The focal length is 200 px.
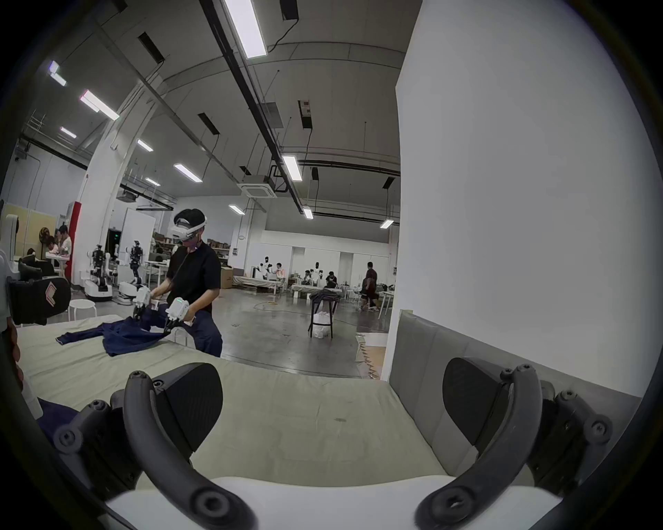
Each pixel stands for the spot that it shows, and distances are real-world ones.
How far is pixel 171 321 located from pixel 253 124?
249.02 inches

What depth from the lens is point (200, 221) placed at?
45.42 inches

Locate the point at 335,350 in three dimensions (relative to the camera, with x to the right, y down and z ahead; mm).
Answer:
(57, 1158, 2536)

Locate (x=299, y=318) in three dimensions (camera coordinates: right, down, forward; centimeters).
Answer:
(-71.7, 116.6, 420.8)

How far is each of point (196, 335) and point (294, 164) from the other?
4.192 metres

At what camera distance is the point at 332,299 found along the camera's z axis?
3051 millimetres

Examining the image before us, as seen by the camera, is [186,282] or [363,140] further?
[363,140]

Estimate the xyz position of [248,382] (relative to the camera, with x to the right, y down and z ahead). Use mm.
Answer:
(-363, 508, 709)

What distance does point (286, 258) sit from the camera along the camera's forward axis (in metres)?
8.397

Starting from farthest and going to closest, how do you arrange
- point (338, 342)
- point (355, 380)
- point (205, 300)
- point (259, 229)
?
1. point (259, 229)
2. point (338, 342)
3. point (205, 300)
4. point (355, 380)

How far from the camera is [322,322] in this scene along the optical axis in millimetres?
3000

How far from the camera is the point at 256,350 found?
7.069ft

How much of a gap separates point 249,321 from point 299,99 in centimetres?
545.1

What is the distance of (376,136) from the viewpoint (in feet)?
16.715

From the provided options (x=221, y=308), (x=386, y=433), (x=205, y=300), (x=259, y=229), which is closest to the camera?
(x=386, y=433)

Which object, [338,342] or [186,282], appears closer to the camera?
[186,282]

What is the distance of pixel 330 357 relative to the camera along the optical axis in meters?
2.247

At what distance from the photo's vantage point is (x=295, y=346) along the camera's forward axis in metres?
2.506

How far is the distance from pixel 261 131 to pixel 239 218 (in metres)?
6.132

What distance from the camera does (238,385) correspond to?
66.5 centimetres

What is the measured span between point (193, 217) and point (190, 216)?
0.088ft

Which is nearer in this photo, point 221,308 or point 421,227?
point 421,227

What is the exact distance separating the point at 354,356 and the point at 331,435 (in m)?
2.008
